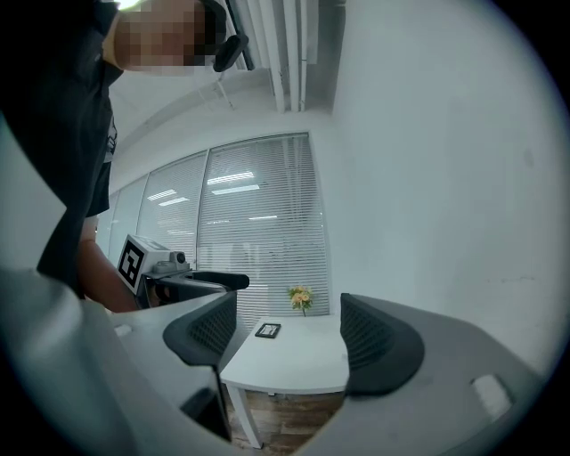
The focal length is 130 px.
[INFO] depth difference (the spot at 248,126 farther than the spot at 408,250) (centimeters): 79.2
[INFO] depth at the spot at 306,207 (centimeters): 106.1
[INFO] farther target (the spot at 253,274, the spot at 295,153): spot at 295,153
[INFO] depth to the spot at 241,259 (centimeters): 102.3
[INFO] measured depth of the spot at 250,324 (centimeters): 90.9
